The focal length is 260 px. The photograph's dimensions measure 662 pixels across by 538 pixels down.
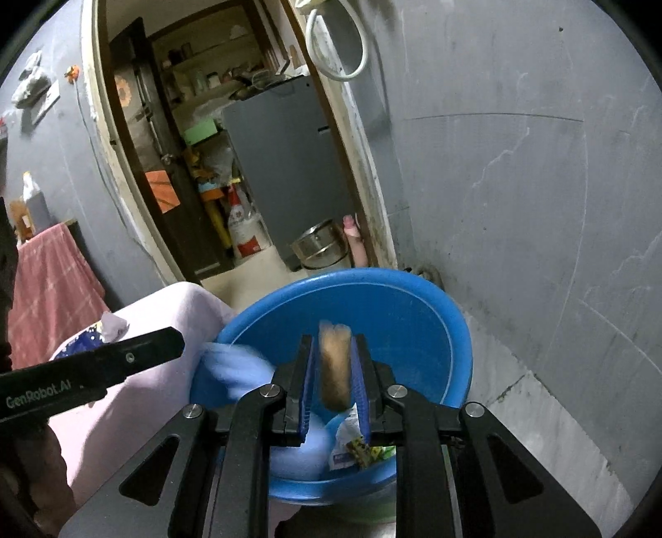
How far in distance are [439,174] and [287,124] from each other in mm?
697

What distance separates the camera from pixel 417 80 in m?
0.44

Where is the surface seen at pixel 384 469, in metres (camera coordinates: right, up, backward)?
(0.032, -0.110, -0.112)

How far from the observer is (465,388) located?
0.459 feet

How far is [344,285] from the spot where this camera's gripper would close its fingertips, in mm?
200

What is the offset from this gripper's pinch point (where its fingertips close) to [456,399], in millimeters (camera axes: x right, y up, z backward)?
(82, -44, -8)

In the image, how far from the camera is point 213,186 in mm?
1433

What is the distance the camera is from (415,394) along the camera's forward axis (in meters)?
0.07

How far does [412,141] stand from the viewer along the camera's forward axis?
0.61m

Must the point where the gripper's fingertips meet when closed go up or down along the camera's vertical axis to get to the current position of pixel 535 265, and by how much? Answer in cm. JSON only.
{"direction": "up", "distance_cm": 5.9}

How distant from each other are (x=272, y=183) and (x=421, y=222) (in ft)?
2.10

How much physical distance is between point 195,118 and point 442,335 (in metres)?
2.03

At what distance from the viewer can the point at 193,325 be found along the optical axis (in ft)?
0.78

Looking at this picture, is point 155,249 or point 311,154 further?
point 311,154

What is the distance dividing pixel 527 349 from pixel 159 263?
1.07 m

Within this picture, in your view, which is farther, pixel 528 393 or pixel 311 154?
pixel 311 154

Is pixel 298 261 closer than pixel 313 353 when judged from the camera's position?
No

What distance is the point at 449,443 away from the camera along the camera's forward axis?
0.202ft

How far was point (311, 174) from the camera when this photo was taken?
41.76 inches

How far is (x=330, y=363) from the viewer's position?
0.349 feet

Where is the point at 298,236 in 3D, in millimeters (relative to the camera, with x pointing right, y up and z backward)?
(-140, 184, -1164)

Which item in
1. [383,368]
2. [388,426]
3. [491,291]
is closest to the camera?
[388,426]

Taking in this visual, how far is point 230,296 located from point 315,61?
3.808ft

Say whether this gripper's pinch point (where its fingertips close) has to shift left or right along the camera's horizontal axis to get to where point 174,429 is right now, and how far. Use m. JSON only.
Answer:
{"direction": "left", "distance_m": 0.046}

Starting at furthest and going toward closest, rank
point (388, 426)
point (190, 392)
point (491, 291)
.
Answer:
point (491, 291)
point (190, 392)
point (388, 426)

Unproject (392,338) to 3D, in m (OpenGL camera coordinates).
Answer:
(0.084, -0.081, -0.320)

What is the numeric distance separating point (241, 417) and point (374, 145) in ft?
2.62
